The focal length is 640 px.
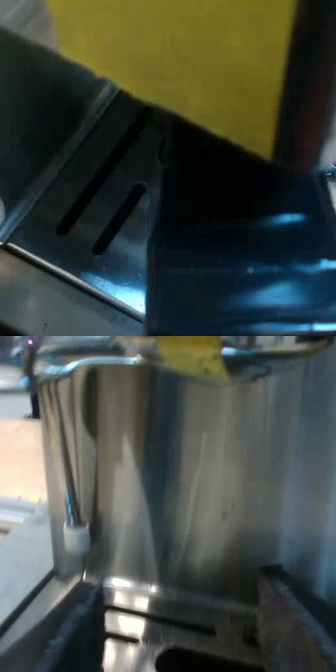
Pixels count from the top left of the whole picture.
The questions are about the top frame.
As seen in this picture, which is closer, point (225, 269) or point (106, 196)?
point (225, 269)

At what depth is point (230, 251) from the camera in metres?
0.08

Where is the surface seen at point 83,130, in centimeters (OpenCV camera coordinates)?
(-3.4, -1.5, 27.3)

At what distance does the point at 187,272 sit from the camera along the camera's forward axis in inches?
3.13

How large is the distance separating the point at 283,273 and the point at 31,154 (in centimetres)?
18.3

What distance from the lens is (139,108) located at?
0.28 m

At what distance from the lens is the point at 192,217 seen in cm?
8.4

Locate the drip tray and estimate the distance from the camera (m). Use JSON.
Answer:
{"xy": [75, 210], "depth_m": 0.256}

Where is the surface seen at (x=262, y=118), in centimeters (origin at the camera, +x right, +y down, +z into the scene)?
(0.9, -0.5, 6.2)

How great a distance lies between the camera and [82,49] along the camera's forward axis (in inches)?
2.74

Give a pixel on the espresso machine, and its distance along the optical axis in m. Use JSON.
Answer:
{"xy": [11, 93], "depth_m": 0.223}

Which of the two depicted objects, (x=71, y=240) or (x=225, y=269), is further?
(x=71, y=240)

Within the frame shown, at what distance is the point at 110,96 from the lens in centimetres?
28.1

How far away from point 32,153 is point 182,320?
181 mm

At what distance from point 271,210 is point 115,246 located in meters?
0.17

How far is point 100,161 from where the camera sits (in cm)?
26.6

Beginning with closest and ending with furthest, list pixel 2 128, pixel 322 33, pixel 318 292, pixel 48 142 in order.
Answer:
pixel 322 33 → pixel 318 292 → pixel 2 128 → pixel 48 142

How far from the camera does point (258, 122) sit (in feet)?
0.20

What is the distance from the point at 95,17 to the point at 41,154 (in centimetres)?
19.4
